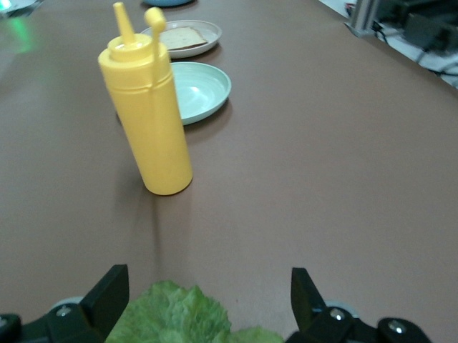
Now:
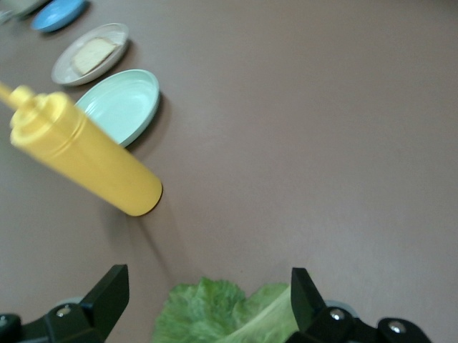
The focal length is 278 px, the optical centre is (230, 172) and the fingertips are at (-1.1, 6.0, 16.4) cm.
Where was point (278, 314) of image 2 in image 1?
out of view
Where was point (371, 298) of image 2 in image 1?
out of view
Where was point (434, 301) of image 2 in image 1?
out of view
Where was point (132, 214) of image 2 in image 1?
[149, 189]
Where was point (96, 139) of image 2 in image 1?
[170, 101]
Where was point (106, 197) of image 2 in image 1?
[139, 159]
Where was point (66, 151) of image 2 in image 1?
[140, 94]
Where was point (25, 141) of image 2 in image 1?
[110, 64]
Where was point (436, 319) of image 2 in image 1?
out of view
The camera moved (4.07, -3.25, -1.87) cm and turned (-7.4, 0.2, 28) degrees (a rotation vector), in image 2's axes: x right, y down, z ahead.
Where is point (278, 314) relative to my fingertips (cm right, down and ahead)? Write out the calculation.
Same point in image 1: out of view, so can't triangulate
Depth ≈ 23.0 cm
Right of the camera ≈ 4.0 cm
Down from the camera ≈ 11.9 cm
From the fingertips = (right, down, depth) - fingertips = (4.0, 11.9, 23.0) - (-1.1, 6.0, 16.4) = (5.1, 5.9, 6.6) cm
Between the fingers? no
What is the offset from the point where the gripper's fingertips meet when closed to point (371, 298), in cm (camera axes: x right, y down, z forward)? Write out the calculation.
Same point in image 1: out of view, so can't triangulate
Depth ≈ 23.2 cm
Right of the camera ≈ 11.9 cm
Down from the camera ≈ 10.6 cm
From the fingertips = (right, down, depth) - fingertips = (11.9, 10.6, 23.2) - (-1.1, 6.0, 16.4) = (13.0, 4.6, 6.8) cm
Between the fingers? no
